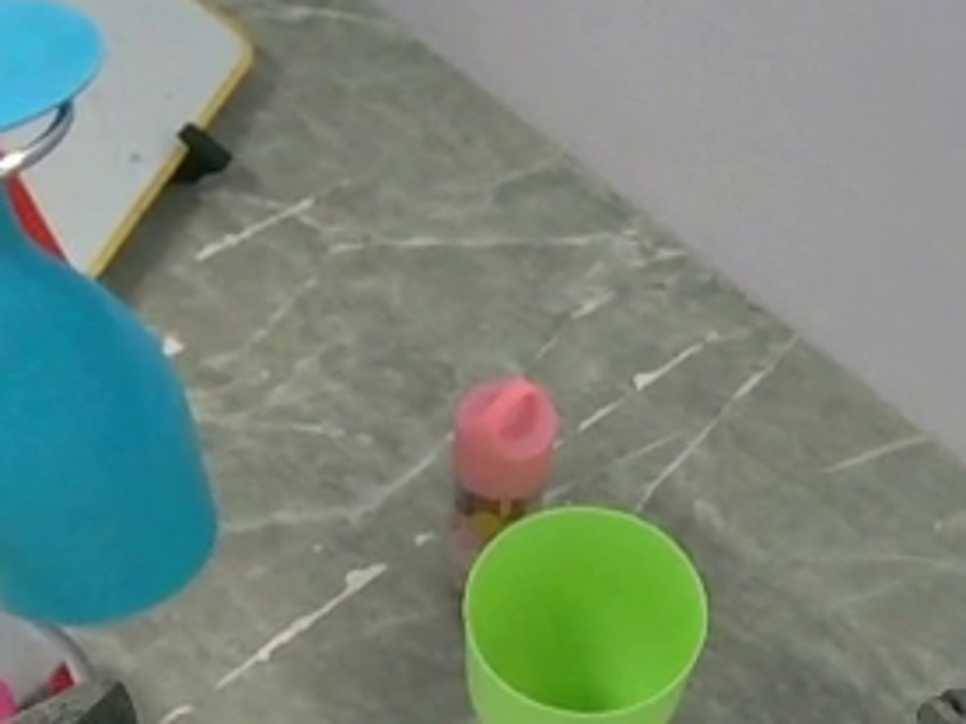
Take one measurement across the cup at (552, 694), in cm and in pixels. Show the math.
Physical span ≈ 7.1 cm
Edges: (470, 694), (680, 694)
Apparent span = 680 - 470 = 210 px
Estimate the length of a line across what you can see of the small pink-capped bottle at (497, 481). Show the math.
Physical span ≈ 3.8 cm
Edges: (456, 479), (547, 484)
Apparent span = sqrt((547 - 456)^2 + (484 - 479)^2) = 91 px
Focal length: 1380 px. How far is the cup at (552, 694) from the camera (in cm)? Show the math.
Depth = focal length * physical span / apparent span = 1380 * 7.1 / 210 = 46.7 cm
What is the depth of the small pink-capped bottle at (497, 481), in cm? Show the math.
Depth = focal length * physical span / apparent span = 1380 * 3.8 / 91 = 57.6 cm
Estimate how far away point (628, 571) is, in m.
0.502
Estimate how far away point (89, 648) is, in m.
0.627
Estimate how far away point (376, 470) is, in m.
0.696
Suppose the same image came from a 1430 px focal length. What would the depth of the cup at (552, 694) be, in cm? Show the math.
Depth = focal length * physical span / apparent span = 1430 * 7.1 / 210 = 48.3 cm
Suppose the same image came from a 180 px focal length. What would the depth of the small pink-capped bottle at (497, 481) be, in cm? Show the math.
Depth = focal length * physical span / apparent span = 180 * 3.8 / 91 = 7.5 cm
